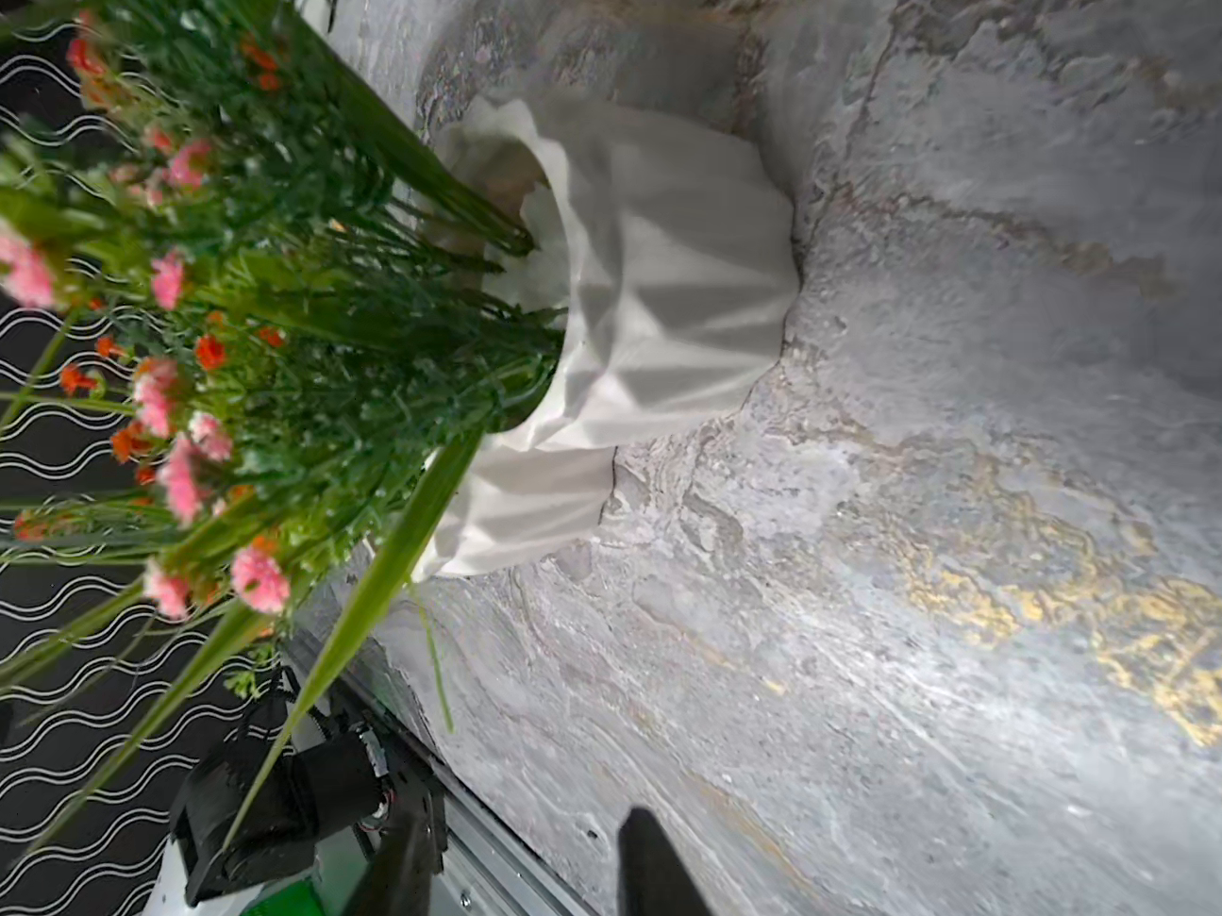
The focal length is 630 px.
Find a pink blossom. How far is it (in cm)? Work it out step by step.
Pixel: (262, 584)
Edges: (235, 557), (284, 605)
Apparent size = sqrt((284 - 235)**2 + (605 - 557)**2) = 69 px
Physical size ~ 1.0 cm
Distance = focal length * physical size / apparent size = 630 * 1.0 / 69 = 9.1 cm
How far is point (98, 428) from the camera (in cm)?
63.0
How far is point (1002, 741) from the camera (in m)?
0.158
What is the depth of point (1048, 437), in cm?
14.2
